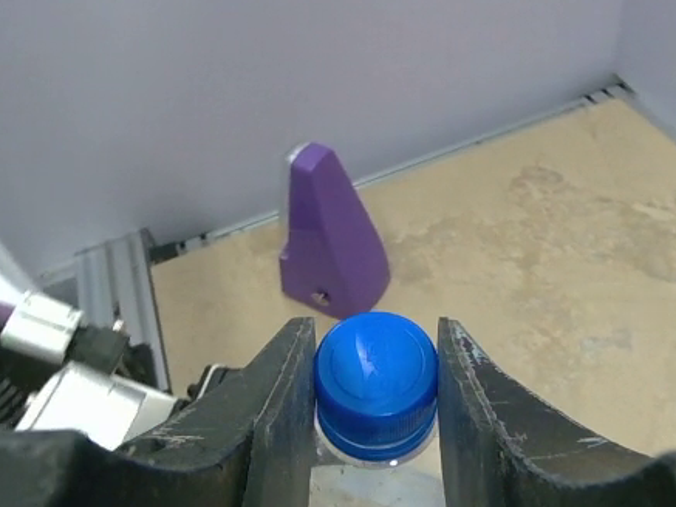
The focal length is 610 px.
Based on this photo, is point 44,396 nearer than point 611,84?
Yes

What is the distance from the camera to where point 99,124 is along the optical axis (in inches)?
28.60

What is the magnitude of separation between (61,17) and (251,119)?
236 millimetres

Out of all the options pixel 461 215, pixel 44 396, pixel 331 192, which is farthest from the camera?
pixel 461 215

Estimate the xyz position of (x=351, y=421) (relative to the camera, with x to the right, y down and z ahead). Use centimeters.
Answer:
(0.2, 2.4, 8.5)

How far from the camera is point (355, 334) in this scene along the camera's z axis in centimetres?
13.1

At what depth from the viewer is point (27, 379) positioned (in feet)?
0.769

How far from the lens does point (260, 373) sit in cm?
10.8

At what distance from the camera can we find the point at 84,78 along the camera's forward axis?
2.246 feet

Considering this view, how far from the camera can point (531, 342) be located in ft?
2.045

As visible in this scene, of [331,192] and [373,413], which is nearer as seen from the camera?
[373,413]

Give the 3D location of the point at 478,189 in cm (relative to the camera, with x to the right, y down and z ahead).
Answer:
(18.6, -8.4, 79.1)

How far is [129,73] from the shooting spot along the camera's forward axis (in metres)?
0.697

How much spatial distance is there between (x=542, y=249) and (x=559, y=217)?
0.059 m

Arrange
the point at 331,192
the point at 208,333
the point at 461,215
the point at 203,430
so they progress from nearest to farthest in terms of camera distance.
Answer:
the point at 203,430 → the point at 331,192 → the point at 208,333 → the point at 461,215

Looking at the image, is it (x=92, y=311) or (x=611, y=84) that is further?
(x=611, y=84)

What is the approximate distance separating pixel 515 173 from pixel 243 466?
808 mm

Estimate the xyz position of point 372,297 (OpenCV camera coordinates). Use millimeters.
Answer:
(39, 50, 683)

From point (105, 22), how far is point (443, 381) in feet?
2.153

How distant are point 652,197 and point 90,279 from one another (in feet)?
2.355

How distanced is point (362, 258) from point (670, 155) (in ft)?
1.471

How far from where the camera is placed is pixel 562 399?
0.576 metres

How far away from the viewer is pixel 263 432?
82 millimetres
